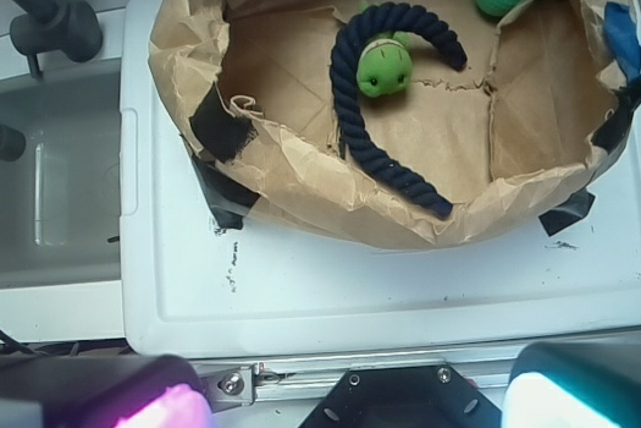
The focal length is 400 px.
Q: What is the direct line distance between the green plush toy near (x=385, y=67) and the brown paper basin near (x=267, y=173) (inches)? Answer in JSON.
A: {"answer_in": 5}
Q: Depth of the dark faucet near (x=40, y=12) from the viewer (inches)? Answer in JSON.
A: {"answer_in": 11}
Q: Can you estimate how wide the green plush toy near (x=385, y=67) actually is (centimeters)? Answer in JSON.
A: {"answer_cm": 4}
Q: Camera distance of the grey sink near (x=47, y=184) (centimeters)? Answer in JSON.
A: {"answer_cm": 38}
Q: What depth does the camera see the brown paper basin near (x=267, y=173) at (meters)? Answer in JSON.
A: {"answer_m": 0.18}
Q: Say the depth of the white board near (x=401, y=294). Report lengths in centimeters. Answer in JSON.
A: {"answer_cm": 29}
